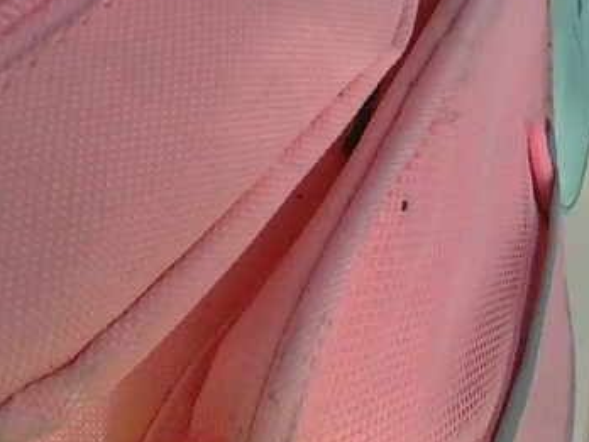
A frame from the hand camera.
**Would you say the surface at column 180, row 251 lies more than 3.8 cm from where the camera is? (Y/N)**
Y.

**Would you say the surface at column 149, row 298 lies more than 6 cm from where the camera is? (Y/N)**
Y.

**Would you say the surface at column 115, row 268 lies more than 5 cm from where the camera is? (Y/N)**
Y.

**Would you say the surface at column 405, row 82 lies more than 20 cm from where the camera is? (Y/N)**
N.

